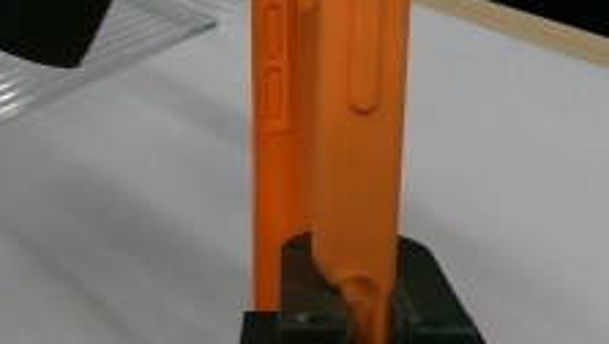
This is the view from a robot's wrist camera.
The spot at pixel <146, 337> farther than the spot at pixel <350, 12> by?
4.9 in
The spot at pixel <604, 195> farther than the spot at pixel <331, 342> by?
7.9 in
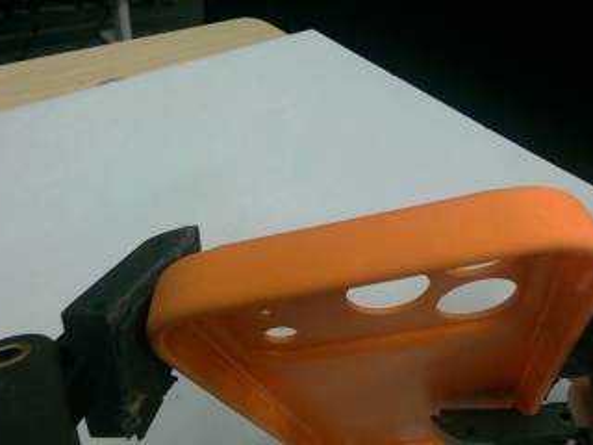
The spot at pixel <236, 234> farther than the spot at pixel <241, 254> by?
7.5 in
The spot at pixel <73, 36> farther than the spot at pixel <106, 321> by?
63.8 in
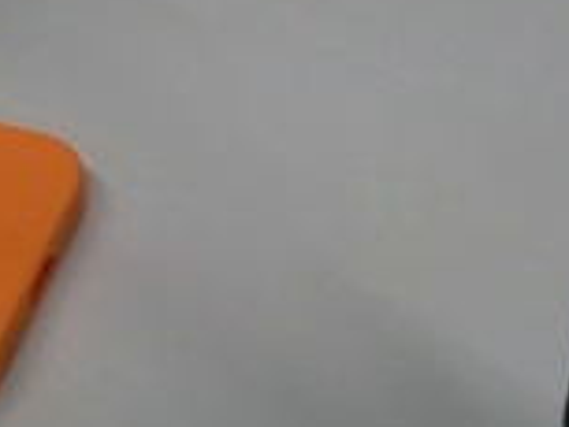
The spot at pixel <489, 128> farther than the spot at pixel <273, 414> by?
2.3 in
